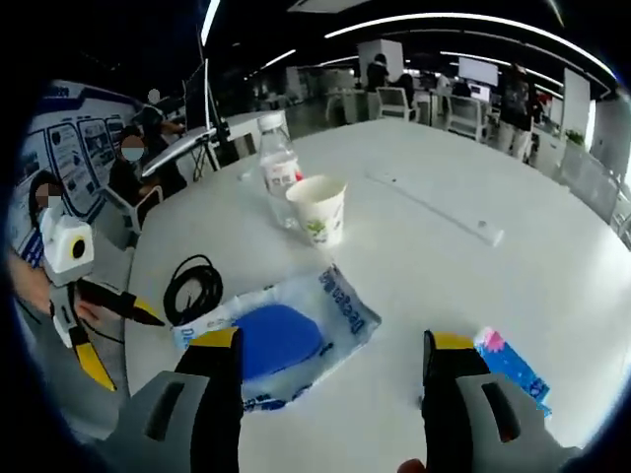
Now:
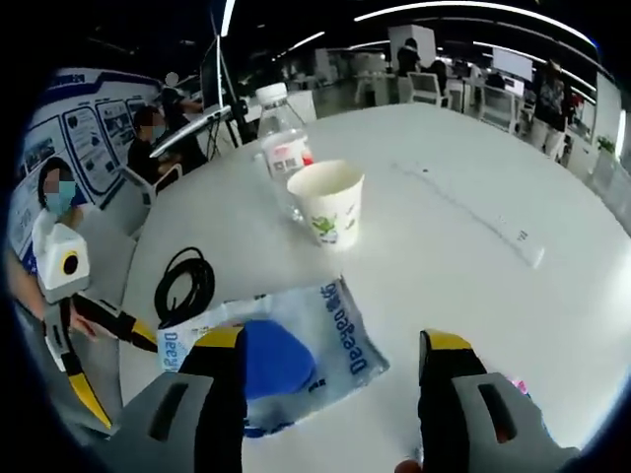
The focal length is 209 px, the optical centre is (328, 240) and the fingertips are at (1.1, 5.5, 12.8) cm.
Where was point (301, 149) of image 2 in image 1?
[294, 167]
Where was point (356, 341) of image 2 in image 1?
[353, 307]
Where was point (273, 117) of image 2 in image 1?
[270, 141]
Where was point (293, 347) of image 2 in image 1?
[300, 323]
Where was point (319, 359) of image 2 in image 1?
[324, 329]
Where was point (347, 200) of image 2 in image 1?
[334, 205]
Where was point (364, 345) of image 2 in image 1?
[359, 308]
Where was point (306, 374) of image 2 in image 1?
[314, 343]
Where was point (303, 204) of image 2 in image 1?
[299, 209]
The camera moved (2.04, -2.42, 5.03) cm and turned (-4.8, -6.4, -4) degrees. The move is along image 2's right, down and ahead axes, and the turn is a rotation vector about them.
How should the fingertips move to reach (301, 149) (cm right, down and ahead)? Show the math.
In image 1: (294, 167)
Lens distortion: small
Corrected for the turn = (294, 167) rotated by (4.8, 6.4, 4) degrees = (323, 146)
Disparity in x = 323 - 301 = 22 px
Pixels from centre = 323 - 328 = -5 px
Depth = (focal length * move right - pixels from centre * move ahead) / disparity = (209 * 2.04 - (-5) * 5.03) / 22 = (426.36 - (-25.15)) / 22 = 451.51 / 22 = 20.5 cm
Right of the camera ~ -2.9 cm
Down from the camera ~ -9.7 cm
From the fingertips = (right, down, depth) - fingertips = (-2.9, -9.7, 20.5) - (1.1, 5.5, 12.8) = (-4.0, -15.2, 7.7) cm
Is that point where the fingertips would close? no
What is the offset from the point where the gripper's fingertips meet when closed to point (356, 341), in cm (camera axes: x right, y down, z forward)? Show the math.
In image 1: (353, 307)
Lens distortion: too large to triangulate
Estimated depth ~ 13.9 cm
Right of the camera ~ 2.0 cm
Down from the camera ~ 7.4 cm
From the fingertips = (right, down, depth) - fingertips = (2.0, 7.4, 13.9) - (1.1, 5.5, 12.8) = (0.9, 1.9, 1.1) cm
Is that point where the fingertips would close? no
